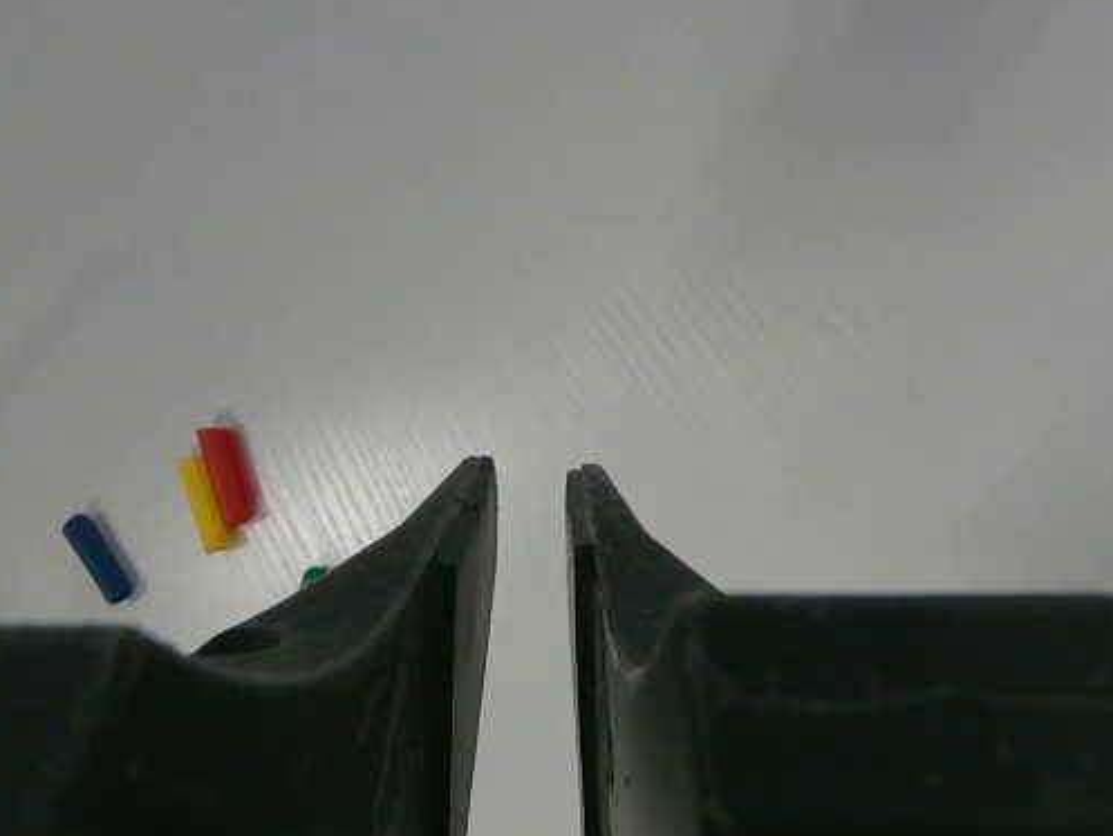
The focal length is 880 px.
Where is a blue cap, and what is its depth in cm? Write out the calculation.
Pixel: (97, 559)
Edges: (73, 515), (126, 598)
Apparent size = √((126 − 73)² + (598 − 515)²) = 98 px
Physical size ≈ 4.4 cm
Distance = focal length × physical size / apparent size = 880 × 4.4 / 98 = 39.5 cm
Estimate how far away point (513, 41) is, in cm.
33.3
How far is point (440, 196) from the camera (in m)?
0.339
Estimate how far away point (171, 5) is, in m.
0.394
